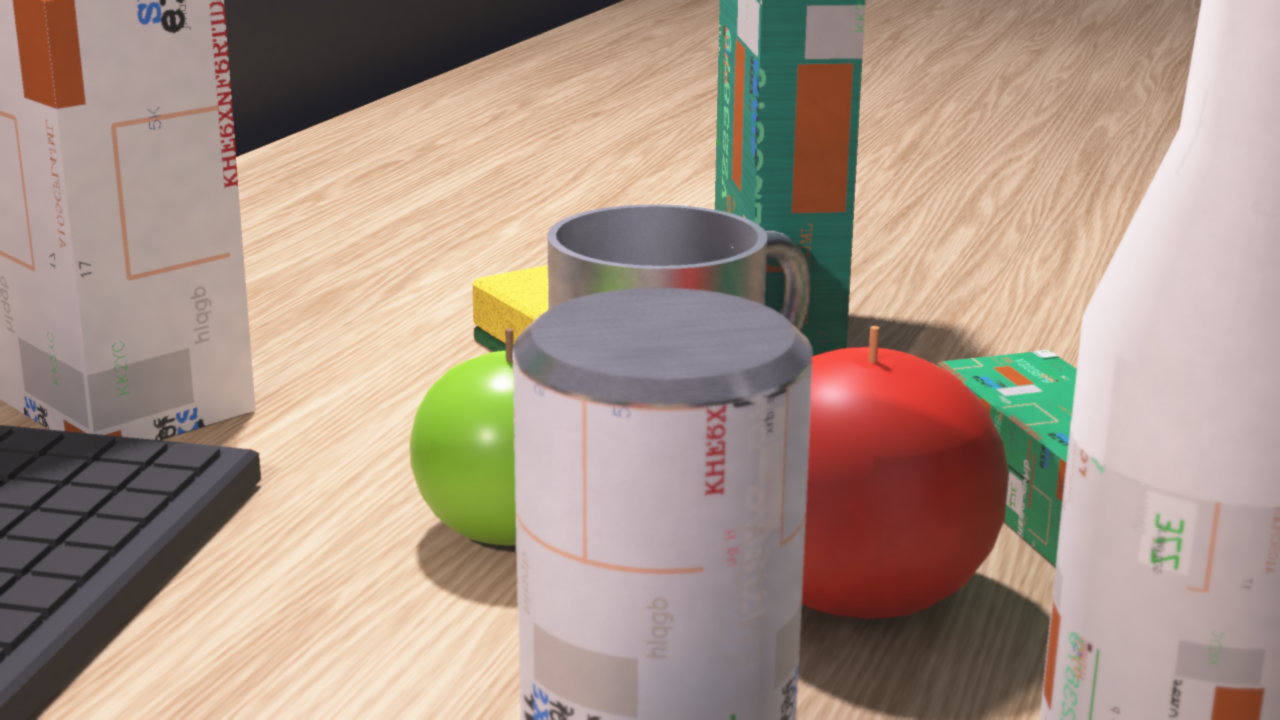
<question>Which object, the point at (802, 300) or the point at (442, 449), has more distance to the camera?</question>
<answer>The point at (802, 300).</answer>
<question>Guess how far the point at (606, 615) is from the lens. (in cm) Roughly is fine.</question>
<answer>37 cm.</answer>
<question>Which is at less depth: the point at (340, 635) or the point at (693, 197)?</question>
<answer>The point at (340, 635).</answer>
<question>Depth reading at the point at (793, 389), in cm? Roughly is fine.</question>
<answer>37 cm.</answer>
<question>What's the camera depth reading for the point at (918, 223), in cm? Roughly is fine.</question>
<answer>89 cm.</answer>
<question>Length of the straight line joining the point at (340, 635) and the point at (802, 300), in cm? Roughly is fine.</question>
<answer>23 cm.</answer>
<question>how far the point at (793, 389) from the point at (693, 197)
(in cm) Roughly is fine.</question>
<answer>57 cm.</answer>
